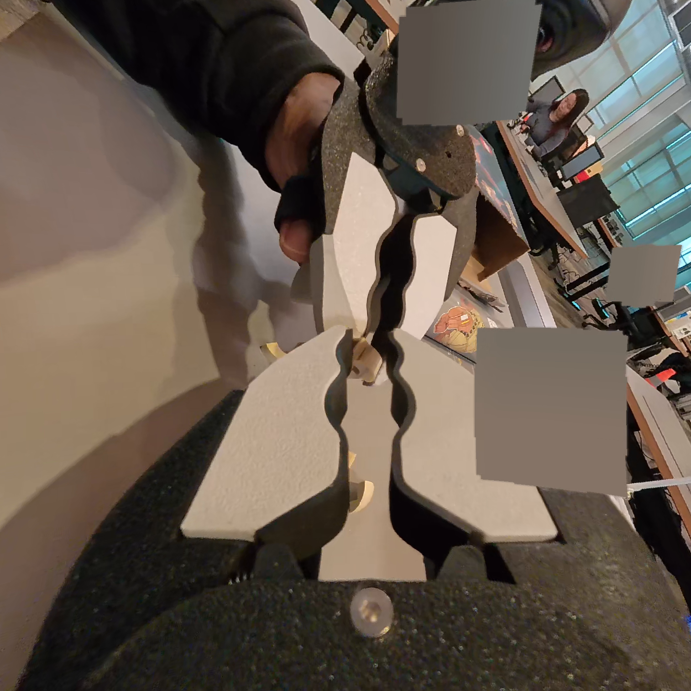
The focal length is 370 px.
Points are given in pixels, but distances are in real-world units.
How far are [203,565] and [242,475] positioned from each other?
0.057 feet

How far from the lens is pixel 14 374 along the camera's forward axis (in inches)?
6.22

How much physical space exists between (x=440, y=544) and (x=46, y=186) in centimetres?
24.9

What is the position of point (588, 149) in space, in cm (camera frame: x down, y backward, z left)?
(-158.3, -293.3, -201.2)

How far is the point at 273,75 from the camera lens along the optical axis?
21.0 centimetres

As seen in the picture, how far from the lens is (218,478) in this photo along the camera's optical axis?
0.073 m

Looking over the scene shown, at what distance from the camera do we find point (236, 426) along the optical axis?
0.086m

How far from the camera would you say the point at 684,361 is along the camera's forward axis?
442.1 centimetres

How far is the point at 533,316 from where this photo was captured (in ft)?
2.040

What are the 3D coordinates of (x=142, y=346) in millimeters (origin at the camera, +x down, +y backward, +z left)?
(2, -194, 101)

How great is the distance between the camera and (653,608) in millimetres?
49

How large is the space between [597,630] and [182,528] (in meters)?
0.066

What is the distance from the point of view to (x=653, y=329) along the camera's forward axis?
12.177 ft

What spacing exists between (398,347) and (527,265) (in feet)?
2.466

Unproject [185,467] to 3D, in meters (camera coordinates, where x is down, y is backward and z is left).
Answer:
(0.025, -0.075, 0.031)

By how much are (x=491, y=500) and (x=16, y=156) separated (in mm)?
266

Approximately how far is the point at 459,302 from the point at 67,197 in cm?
29.7

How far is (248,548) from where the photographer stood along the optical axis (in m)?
0.062
